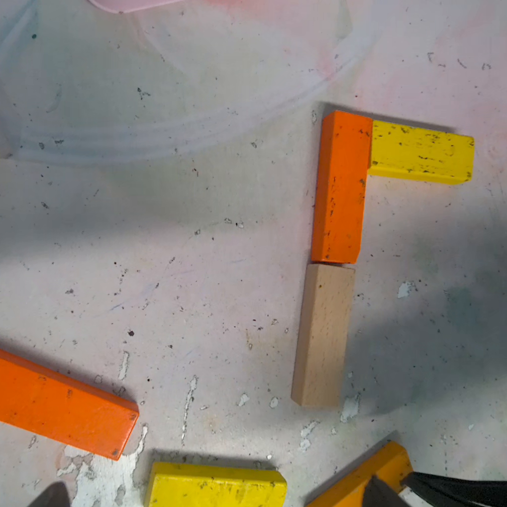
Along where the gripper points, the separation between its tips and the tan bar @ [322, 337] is 12.2 centimetres.
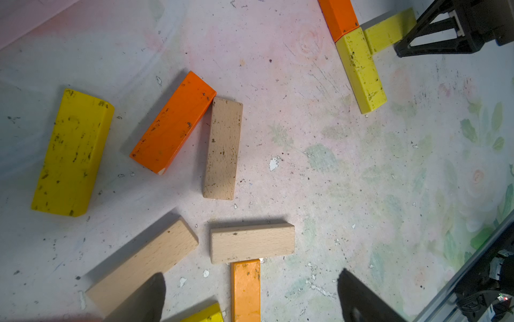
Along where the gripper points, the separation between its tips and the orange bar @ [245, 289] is 5.1 centimetres.
